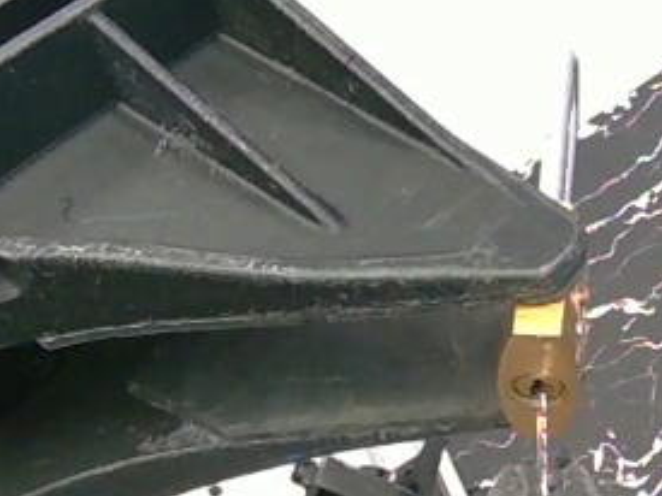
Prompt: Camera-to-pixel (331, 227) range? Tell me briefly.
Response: 15.4 cm.

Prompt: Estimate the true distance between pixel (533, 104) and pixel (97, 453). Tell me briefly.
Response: About 62.8 cm apart.

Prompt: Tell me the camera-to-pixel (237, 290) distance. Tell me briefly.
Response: It's about 15.0 cm away.

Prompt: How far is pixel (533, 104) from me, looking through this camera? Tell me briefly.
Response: It's 76.5 cm away.

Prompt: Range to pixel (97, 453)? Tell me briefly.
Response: Pixel (97, 453) sits about 18.2 cm away.

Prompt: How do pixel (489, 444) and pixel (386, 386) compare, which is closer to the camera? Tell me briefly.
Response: Pixel (386, 386) is the nearer one.

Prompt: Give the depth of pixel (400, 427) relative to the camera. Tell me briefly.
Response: Maybe 17.3 cm.

